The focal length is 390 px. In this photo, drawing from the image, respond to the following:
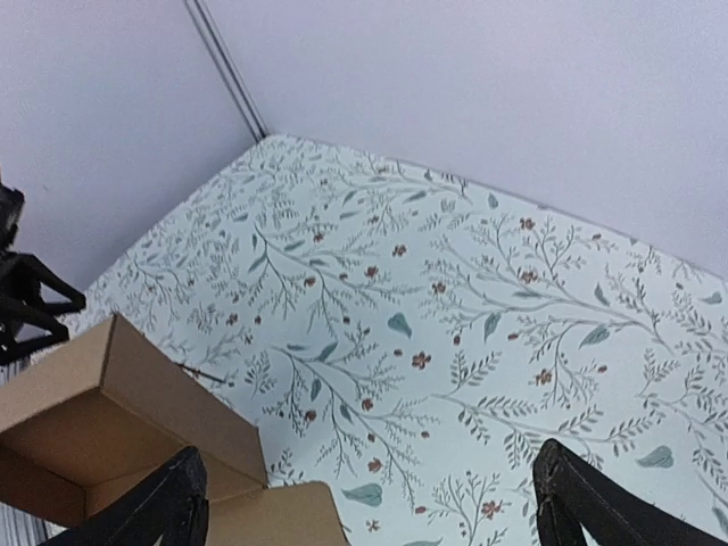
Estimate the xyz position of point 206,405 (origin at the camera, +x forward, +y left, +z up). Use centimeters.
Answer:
(27.2, 12.3, -10.4)

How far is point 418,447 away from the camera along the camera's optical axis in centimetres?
28.1

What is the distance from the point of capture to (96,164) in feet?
2.00

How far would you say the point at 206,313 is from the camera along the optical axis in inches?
18.38

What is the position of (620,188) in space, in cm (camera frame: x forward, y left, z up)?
(31.7, -24.8, 8.1)

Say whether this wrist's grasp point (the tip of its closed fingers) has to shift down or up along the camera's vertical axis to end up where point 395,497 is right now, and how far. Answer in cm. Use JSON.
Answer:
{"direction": "down", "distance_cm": 11.8}

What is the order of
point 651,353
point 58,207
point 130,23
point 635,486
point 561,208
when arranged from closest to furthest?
point 635,486
point 651,353
point 561,208
point 130,23
point 58,207

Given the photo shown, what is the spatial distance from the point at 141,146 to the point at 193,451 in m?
0.76

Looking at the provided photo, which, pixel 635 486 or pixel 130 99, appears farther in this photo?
pixel 130 99

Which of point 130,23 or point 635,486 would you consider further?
point 130,23

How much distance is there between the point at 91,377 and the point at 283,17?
0.55 metres

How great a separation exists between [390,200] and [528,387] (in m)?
0.30

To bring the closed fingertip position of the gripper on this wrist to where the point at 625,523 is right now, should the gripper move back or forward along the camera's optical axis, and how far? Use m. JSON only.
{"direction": "back", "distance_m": 0.042}

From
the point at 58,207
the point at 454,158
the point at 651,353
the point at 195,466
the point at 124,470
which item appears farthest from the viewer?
the point at 58,207

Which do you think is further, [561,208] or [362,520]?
[561,208]

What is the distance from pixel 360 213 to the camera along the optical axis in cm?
50.3

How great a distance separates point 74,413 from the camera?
0.22 metres

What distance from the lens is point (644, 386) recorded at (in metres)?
0.24

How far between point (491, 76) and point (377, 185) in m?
0.23

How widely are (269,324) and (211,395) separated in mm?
140

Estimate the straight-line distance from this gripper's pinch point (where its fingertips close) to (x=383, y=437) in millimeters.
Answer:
219

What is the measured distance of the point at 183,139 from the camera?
718 millimetres

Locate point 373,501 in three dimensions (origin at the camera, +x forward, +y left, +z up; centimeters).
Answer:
(26.1, -0.6, -17.6)

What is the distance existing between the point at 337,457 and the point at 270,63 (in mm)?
629

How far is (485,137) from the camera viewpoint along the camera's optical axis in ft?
1.35

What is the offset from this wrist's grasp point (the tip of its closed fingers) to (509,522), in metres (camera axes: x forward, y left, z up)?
(0.126, -0.099, -0.123)

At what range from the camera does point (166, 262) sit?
58.7 centimetres
